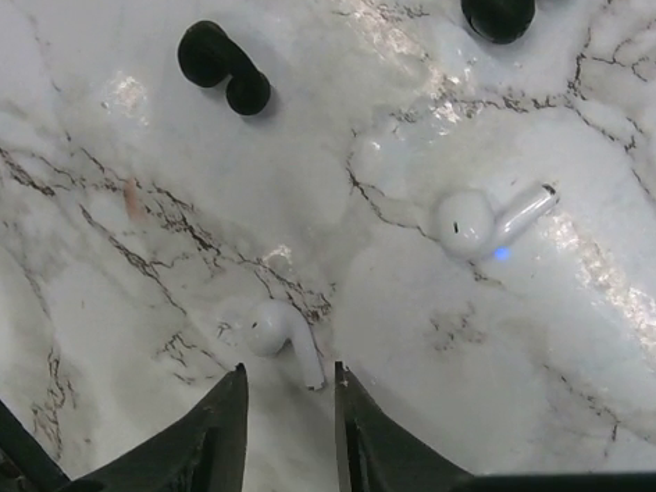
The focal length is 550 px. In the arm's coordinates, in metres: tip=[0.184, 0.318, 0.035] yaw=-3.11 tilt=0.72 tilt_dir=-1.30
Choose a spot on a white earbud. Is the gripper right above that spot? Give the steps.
White earbud: pixel (275, 323)
Spot straight below the gripper: (304, 366)
Error right in the image ≈ -0.008 m
Error up in the image ≈ 0.014 m
Image right, in the arm's axes = (cos(yaw), sin(yaw)) = (cos(-3.11), sin(-3.11)) = (-1.000, -0.032)
Image up, in the arm's axes = (-sin(yaw), cos(yaw)) = (0.032, -1.000)
Move = error right × image right + error up × image up = -0.008 × (-1.000, -0.032) + 0.014 × (0.032, -1.000) = (0.008, -0.014) m
New position = tip + move = (0.184, 0.318) + (0.008, -0.014) = (0.192, 0.304) m
Distance to move = √(0.008² + (-0.014)²) = 0.016 m
Lined up (within 0.02 m)? 0.016 < 0.02, so yes
